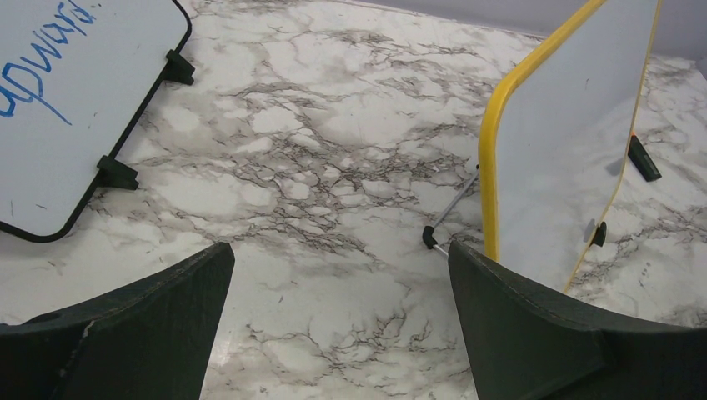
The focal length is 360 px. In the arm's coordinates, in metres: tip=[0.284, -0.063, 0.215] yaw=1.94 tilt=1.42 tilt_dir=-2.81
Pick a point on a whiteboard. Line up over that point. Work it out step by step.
Whiteboard: pixel (87, 47)
Going straight down, the gripper lands at: (295, 341)
Error right in the image: about -0.213 m
Error up in the image: about 0.226 m
Image right, in the arm's axes = (cos(yaw), sin(yaw)) = (cos(1.94), sin(1.94)) = (-0.361, 0.933)
Image up, in the arm's axes = (-sin(yaw), cos(yaw)) = (-0.933, -0.361)
Move = error right * image right + error up * image up = -0.213 * (-0.361, 0.933) + 0.226 * (-0.933, -0.361) = (-0.134, -0.280) m
Target = tip + move = (0.284, -0.063) + (-0.134, -0.280) = (0.150, -0.343) m
Length of the move = sqrt((-0.134)^2 + (-0.280)^2) = 0.310 m
Lined up already (within 0.02 m)? 0.310 >= 0.02, so no
